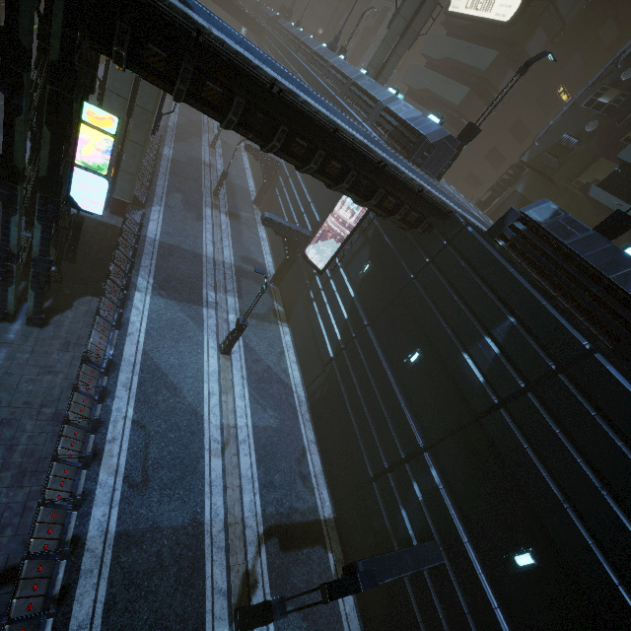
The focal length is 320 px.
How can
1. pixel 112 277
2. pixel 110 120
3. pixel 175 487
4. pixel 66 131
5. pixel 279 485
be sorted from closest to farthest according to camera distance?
pixel 110 120 < pixel 66 131 < pixel 175 487 < pixel 279 485 < pixel 112 277

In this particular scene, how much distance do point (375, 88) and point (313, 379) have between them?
19310 millimetres

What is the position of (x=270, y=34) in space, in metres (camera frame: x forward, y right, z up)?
(45.03, -6.40, 40.18)

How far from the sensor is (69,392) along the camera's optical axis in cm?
1161

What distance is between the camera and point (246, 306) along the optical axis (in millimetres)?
20531

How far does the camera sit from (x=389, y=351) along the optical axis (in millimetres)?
13859

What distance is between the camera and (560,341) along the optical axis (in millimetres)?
8695

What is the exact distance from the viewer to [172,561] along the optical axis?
33.0 ft

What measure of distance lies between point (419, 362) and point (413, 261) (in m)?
4.34

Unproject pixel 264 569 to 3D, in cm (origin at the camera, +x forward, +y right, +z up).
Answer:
(1132, -182, -911)

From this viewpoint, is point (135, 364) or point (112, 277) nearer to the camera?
point (135, 364)

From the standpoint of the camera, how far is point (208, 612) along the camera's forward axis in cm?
973

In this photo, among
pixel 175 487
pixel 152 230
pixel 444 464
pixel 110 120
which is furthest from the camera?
pixel 152 230

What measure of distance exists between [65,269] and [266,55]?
42.3ft

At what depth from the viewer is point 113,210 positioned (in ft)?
62.5

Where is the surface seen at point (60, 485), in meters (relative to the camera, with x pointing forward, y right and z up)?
(9.37, -7.57, -5.05)

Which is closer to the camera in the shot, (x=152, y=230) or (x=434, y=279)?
(x=434, y=279)

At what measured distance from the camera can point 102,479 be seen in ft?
34.3

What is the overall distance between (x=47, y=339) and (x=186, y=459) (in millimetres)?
7235

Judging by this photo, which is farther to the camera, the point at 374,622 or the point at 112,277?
the point at 112,277

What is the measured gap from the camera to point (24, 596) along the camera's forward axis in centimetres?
761

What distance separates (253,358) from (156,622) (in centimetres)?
1091

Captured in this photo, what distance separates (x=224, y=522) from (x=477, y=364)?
1066 cm
